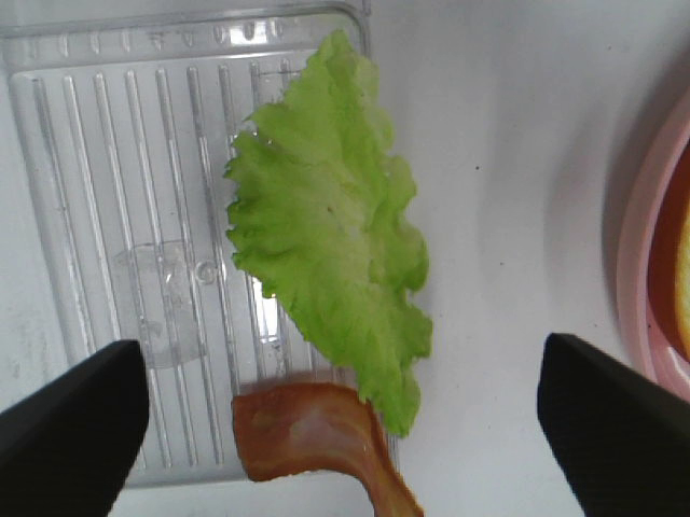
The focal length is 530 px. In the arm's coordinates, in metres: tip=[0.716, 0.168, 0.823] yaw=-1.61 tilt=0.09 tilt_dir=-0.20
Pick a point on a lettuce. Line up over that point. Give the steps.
Lettuce: at (321, 232)
Going straight down, the gripper lands at: (336, 278)
Error right in the picture: about -0.006 m
Error up in the picture: about 0.014 m
Picture right, in the arm's axes = (cos(yaw), sin(yaw)) = (cos(-1.61), sin(-1.61)) = (-0.039, -0.999)
Picture up, in the arm's axes = (-sin(yaw), cos(yaw)) = (0.999, -0.039)
Move = error right * picture right + error up * picture up = -0.006 * (-0.039, -0.999) + 0.014 * (0.999, -0.039) = (0.014, 0.005) m
New position = tip + move = (0.716, 0.168) + (0.014, 0.005) = (0.730, 0.173) m
Distance to move = sqrt(0.014^2 + 0.005^2) = 0.015 m
Already lined up (within 0.02 m)? 0.015 < 0.02, so yes
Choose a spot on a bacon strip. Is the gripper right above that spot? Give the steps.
Bacon strip: at (307, 425)
Going straight down, the gripper lands at: (336, 278)
Error right in the picture: about -0.009 m
Error up in the picture: about -0.070 m
Picture right, in the arm's axes = (cos(yaw), sin(yaw)) = (cos(-1.61), sin(-1.61)) = (-0.039, -0.999)
Picture up, in the arm's axes = (-sin(yaw), cos(yaw)) = (0.999, -0.039)
Move = error right * picture right + error up * picture up = -0.009 * (-0.039, -0.999) + (-0.070) * (0.999, -0.039) = (-0.070, 0.012) m
New position = tip + move = (0.716, 0.168) + (-0.070, 0.012) = (0.646, 0.180) m
Distance to move = sqrt((-0.070)^2 + 0.012^2) = 0.071 m
Lined up (within 0.02 m)? 0.071 >= 0.02, so no
